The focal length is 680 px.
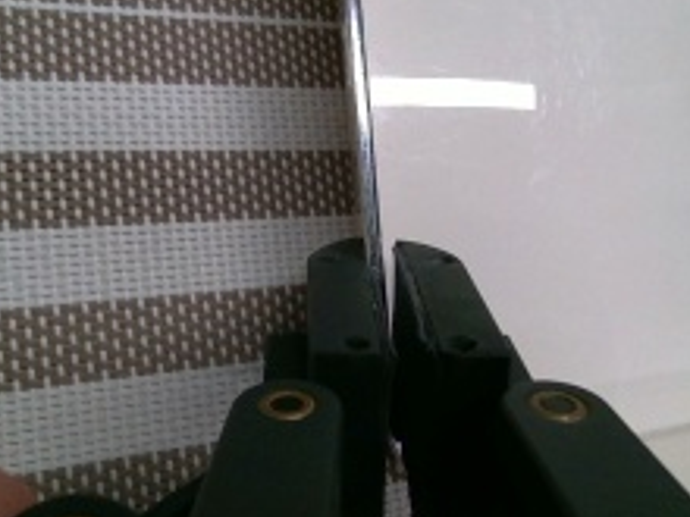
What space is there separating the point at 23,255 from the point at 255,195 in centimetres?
3.6

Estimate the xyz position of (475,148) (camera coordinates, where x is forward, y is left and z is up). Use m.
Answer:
(0.115, -0.022, 0.018)

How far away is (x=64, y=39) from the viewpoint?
10.3cm

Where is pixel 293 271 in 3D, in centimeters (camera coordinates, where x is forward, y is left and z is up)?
(11.0, 0.8, -0.2)

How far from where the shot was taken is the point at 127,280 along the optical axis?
0.331 ft

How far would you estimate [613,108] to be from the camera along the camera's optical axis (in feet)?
0.448

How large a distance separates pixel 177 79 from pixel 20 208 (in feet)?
0.104

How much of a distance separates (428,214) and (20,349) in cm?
6.4

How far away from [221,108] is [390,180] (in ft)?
0.101

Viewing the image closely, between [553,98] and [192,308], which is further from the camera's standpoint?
[553,98]

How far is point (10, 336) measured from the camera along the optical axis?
9.3 cm

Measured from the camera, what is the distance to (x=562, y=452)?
0.210ft

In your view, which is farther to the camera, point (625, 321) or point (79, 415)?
point (625, 321)

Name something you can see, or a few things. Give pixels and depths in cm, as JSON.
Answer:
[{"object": "white tray", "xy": [631, 198], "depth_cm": 13.5}]

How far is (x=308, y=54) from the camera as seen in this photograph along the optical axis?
0.120 m

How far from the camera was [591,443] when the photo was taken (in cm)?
6.6

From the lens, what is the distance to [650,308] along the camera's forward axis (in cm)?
13.4

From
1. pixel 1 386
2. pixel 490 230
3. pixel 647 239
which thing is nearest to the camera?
pixel 1 386
